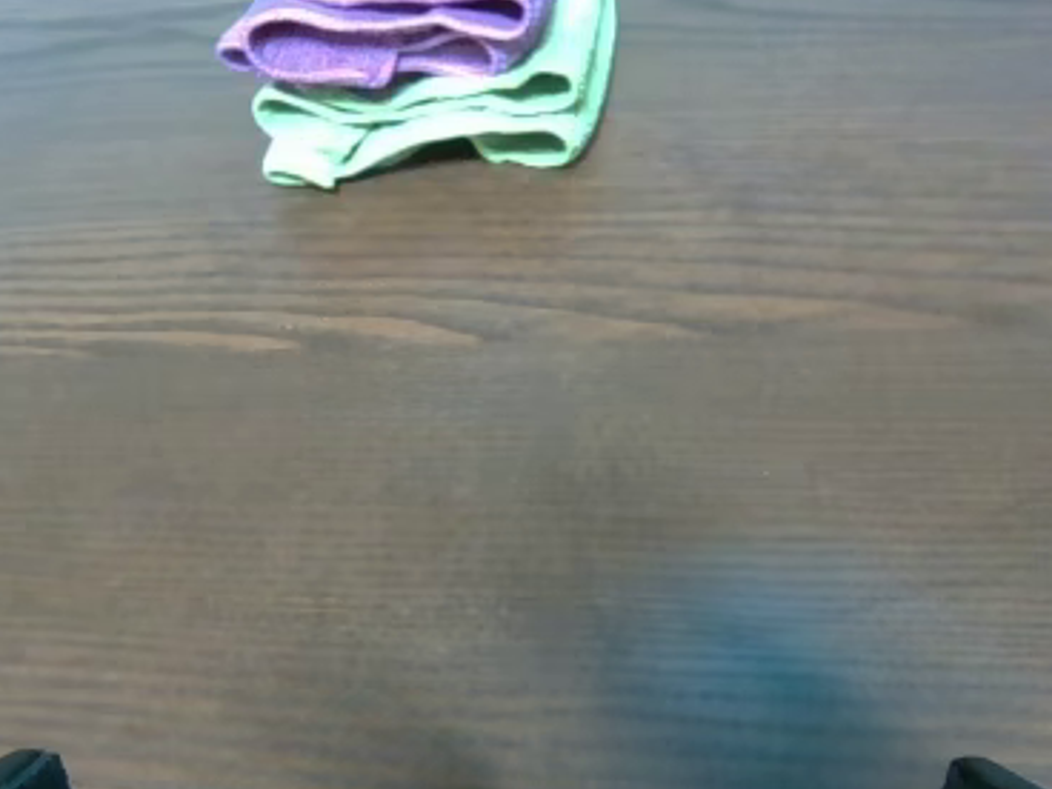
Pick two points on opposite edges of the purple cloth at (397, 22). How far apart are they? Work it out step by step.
Physical size ~ 11.4 cm
Endpoints: (238, 22), (544, 22)
Size in pixels = 544 - 238 = 306 px
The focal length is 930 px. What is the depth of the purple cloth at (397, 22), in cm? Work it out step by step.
Depth = focal length * physical size / size in pixels = 930 * 11.4 / 306 = 34.6 cm
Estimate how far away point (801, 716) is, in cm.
22.0
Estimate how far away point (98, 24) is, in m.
0.498
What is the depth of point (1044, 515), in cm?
24.9
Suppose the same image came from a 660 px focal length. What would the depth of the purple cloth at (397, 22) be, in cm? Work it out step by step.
Depth = focal length * physical size / size in pixels = 660 * 11.4 / 306 = 24.6 cm
